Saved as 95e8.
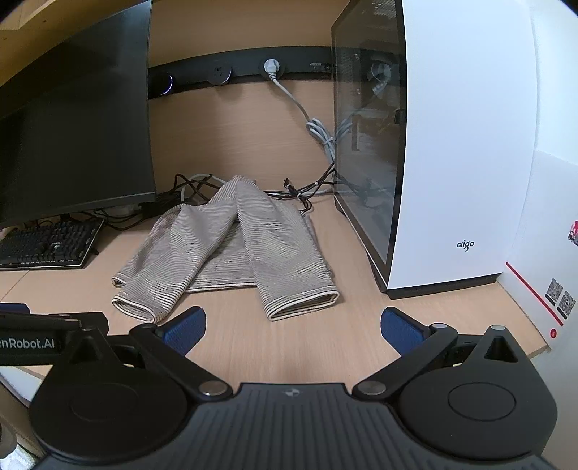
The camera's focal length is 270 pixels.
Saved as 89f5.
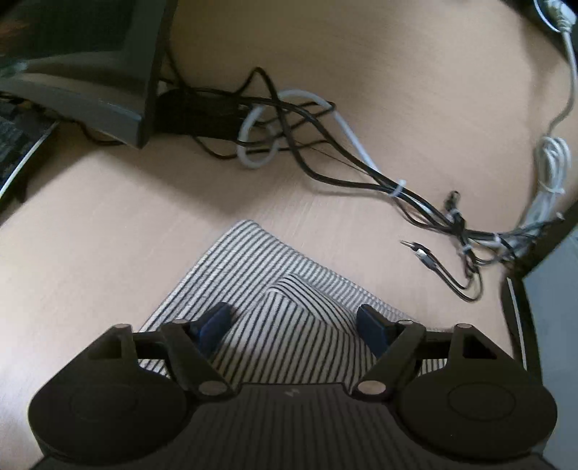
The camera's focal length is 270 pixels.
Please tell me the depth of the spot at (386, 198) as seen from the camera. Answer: 312 mm
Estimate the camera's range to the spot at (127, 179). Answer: 214 mm
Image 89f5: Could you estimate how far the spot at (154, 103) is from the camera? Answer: 101 mm
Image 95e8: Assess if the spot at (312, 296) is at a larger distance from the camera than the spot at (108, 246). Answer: no
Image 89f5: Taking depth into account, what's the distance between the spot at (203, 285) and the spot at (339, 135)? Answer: 215 mm
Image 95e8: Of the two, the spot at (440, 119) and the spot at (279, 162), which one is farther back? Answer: the spot at (279, 162)
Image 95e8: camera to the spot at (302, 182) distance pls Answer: 670 mm
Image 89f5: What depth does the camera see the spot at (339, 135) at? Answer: 275 mm
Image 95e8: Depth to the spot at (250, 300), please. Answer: 353 mm
